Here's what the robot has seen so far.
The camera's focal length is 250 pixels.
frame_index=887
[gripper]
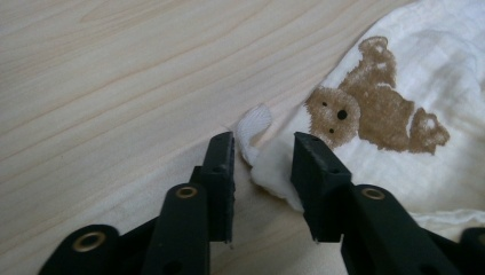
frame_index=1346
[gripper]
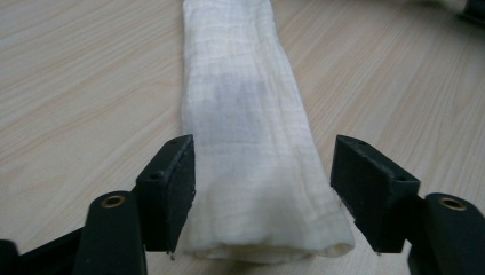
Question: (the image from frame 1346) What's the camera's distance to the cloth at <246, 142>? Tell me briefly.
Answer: The depth of the cloth at <246, 142> is 148 millimeters.

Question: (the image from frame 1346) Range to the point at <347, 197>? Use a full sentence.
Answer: Along the camera's viewing axis, the point at <347, 197> is 91 millimeters out.

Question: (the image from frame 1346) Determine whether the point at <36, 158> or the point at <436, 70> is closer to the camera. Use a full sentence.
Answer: For the point at <36, 158> versus the point at <436, 70>, closer to the camera is the point at <36, 158>.

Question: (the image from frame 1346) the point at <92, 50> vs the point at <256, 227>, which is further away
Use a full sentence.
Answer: Looking at the point at <92, 50> and the point at <256, 227>, the one further back is the point at <92, 50>.

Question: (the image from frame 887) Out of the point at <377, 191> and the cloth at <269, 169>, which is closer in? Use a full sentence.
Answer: Checking the point at <377, 191> against the cloth at <269, 169>, the one with less depth is the point at <377, 191>.

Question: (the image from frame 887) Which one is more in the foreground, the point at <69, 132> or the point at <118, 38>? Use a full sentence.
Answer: Comparing the point at <69, 132> and the point at <118, 38>, the smaller distance from the camera belongs to the point at <69, 132>.

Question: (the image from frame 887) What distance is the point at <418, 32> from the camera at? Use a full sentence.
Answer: The z-distance from the camera to the point at <418, 32> is 149 millimeters.

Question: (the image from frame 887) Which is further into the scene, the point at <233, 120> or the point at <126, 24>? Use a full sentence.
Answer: When the point at <233, 120> and the point at <126, 24> are compared by camera distance, the farther is the point at <126, 24>.

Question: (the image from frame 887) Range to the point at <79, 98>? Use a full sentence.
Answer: Seen from the camera, the point at <79, 98> lies at a depth of 126 millimeters.

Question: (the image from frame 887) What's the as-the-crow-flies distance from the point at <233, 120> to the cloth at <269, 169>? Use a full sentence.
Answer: A straight line from the point at <233, 120> to the cloth at <269, 169> would be 35 millimeters long.

